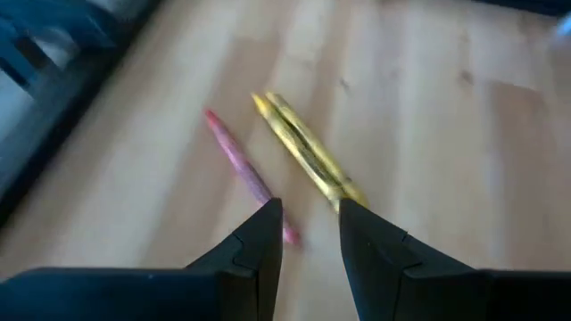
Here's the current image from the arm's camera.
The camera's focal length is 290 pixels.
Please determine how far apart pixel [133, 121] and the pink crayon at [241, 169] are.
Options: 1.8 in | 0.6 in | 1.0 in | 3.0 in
3.0 in
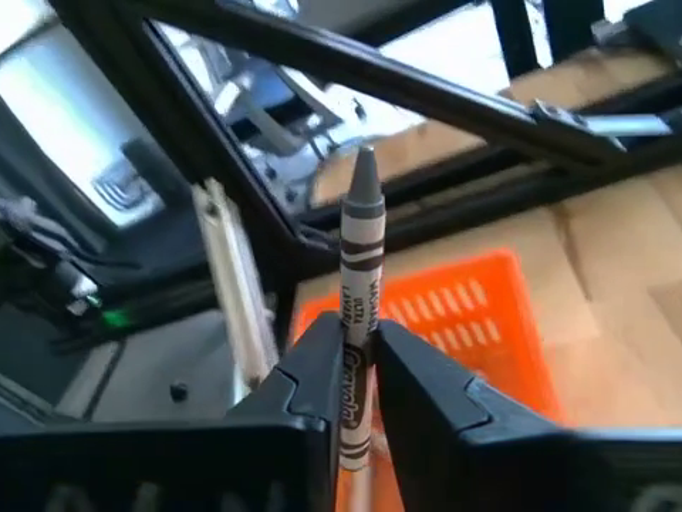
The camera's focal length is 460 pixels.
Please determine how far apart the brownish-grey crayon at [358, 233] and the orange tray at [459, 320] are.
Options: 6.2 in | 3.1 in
6.2 in
